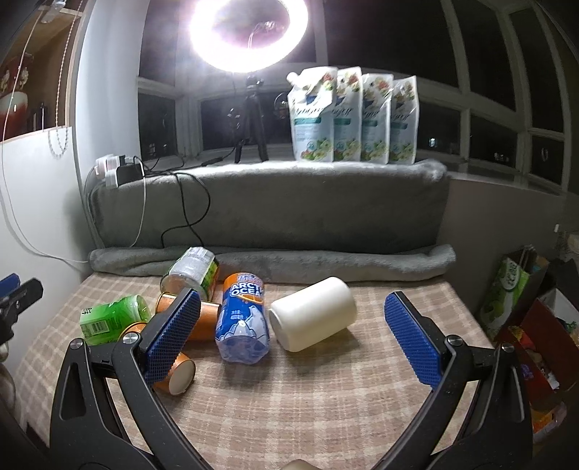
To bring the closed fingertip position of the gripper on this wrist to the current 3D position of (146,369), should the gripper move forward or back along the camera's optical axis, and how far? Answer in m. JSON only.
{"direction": "back", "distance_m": 0.073}

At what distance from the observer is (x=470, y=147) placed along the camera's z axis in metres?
0.958

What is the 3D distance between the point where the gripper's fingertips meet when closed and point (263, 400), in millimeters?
164

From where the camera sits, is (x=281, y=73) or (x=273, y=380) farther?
(x=281, y=73)

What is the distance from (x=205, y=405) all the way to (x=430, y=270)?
1.309ft

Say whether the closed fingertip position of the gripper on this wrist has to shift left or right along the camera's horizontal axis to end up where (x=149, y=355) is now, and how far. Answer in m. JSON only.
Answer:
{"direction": "left", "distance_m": 0.053}

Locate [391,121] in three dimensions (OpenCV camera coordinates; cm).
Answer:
(22.9, -24.5, 42.9)

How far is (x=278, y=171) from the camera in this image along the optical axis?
1.200ft

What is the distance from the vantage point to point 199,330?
0.242 meters

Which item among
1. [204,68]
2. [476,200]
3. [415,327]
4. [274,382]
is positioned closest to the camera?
[415,327]

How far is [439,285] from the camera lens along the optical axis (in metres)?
0.333

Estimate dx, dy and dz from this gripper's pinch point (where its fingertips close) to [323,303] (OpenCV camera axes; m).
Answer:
(0.037, 0.050, 0.119)

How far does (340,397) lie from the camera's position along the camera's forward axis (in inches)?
7.29

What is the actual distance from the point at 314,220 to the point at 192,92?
104.0 cm

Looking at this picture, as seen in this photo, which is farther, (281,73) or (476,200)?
(281,73)

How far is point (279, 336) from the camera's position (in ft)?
0.814

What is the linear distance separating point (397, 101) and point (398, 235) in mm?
315

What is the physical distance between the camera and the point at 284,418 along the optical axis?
16.6 cm

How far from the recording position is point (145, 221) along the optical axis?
0.408m

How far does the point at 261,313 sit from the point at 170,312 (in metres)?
0.184

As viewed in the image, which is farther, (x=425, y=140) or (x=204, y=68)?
(x=425, y=140)

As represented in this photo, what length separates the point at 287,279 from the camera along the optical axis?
14.99 inches

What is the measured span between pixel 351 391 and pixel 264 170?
1.142 feet

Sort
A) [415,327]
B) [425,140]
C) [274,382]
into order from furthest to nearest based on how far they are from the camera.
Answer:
[425,140], [274,382], [415,327]

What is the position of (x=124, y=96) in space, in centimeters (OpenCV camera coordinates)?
(-56.2, -44.6, 49.3)

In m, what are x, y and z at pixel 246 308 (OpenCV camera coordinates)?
(-0.053, 0.094, 0.250)

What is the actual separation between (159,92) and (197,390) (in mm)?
1043
